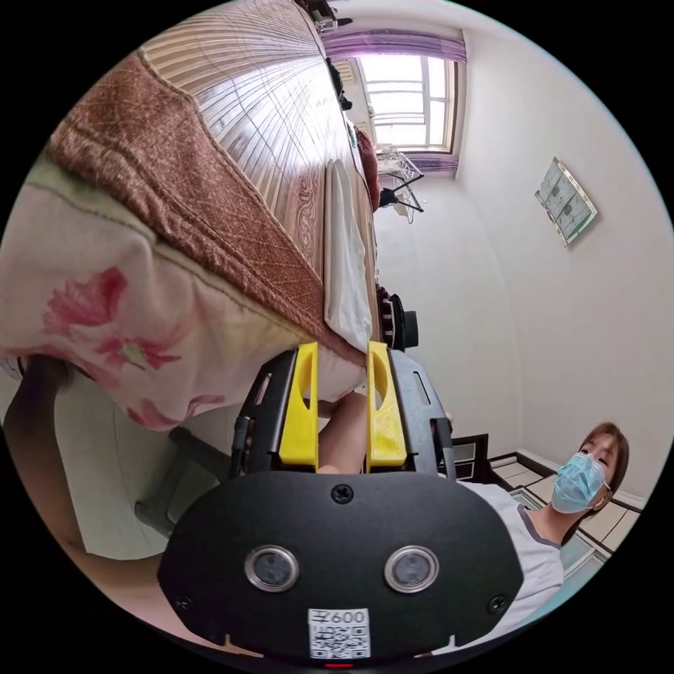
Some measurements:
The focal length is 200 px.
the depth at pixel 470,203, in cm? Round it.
368 cm.

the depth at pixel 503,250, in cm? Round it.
314 cm.

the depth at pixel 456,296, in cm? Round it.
360 cm.

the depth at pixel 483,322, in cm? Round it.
329 cm.

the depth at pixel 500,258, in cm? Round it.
330 cm.

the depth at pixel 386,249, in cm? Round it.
427 cm.

